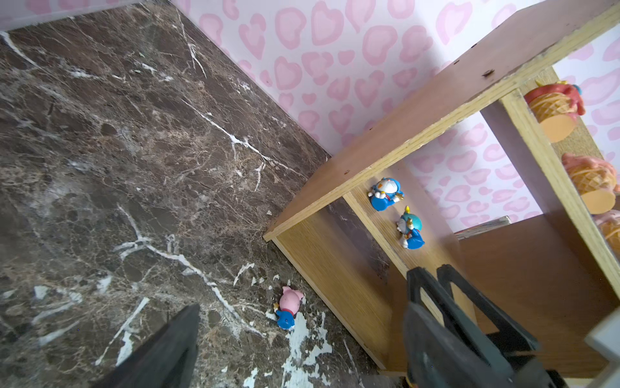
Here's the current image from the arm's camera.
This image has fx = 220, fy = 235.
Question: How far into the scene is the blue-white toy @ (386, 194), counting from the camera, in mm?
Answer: ~265 millimeters

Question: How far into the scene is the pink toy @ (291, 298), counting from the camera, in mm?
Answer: ~311 millimeters

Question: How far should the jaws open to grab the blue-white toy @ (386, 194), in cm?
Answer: ~3 centimeters

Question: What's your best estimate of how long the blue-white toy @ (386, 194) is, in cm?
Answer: ~4 centimeters

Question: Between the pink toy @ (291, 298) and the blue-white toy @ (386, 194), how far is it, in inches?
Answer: ~7 inches

